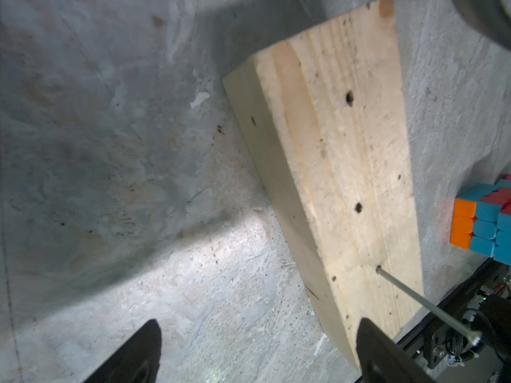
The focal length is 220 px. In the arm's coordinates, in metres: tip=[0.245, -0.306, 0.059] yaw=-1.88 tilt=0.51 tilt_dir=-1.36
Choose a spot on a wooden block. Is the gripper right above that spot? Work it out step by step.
Wooden block: at (316, 92)
Spot straight below the gripper: (224, 270)
Gap right in the picture ≈ 0.032 m
Gap up in the picture ≈ 0.092 m
Picture right, in the arm's axes = (cos(yaw), sin(yaw)) = (cos(-1.88), sin(-1.88)) = (-0.304, -0.953)
Picture up, in the arm's axes = (-sin(yaw), cos(yaw)) = (0.953, -0.304)
Move = gap right × picture right + gap up × picture up = 0.032 × (-0.304, -0.953) + 0.092 × (0.953, -0.304) = (0.078, -0.058) m
Target = tip + move = (0.245, -0.306) + (0.078, -0.058) = (0.323, -0.364) m
Distance to move = √(0.078² + (-0.058)²) = 0.097 m
Lined up (within 0.02 m)? 0.097 ≥ 0.02, so no
